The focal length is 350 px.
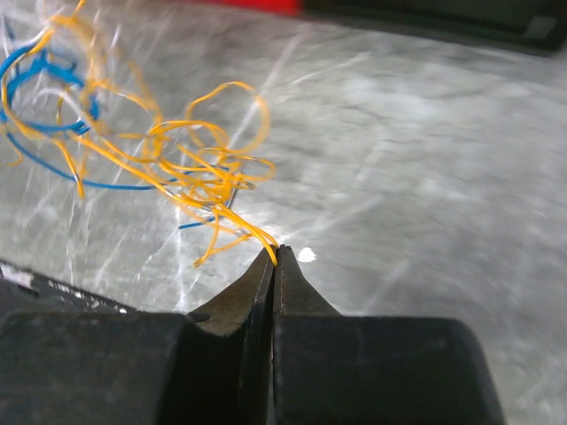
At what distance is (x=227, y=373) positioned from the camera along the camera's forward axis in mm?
52

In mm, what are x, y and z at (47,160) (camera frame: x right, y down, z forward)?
(-174, -36, 247)

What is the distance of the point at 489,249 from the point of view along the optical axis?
7.42 inches

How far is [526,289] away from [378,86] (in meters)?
0.137

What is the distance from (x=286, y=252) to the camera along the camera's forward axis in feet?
0.433

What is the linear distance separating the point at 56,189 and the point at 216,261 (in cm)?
13.1

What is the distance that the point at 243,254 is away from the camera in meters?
0.221

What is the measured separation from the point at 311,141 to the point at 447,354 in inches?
7.11

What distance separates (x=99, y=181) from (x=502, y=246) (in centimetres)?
25.5

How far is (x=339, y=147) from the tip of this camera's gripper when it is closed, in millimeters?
82

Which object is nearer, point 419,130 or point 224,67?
point 419,130

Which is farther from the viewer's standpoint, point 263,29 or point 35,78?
point 35,78

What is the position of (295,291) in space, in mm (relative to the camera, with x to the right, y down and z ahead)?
(1, 22, 93)

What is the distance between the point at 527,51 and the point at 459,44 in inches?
1.41

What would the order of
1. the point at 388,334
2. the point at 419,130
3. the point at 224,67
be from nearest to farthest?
the point at 388,334 < the point at 419,130 < the point at 224,67

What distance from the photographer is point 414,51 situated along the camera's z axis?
186 millimetres

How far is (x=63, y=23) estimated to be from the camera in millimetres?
232

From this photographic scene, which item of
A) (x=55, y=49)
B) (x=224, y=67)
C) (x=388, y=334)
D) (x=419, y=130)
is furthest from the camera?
(x=55, y=49)

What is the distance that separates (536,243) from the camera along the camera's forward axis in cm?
18.3

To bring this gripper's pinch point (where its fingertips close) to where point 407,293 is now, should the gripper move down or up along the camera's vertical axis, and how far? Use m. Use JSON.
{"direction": "down", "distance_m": 0.029}

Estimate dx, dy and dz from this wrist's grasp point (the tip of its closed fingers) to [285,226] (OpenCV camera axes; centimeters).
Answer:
(0.3, -0.9, 6.3)

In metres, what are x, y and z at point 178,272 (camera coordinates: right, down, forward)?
(-0.075, 0.041, 0.232)

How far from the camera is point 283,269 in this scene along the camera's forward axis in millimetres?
111

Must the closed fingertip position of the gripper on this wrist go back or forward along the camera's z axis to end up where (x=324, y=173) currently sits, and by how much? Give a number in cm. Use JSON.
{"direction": "forward", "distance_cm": 5.5}

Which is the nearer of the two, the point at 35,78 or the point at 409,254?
the point at 409,254

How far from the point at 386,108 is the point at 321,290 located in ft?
0.370

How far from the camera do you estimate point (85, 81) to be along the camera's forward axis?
0.232 metres
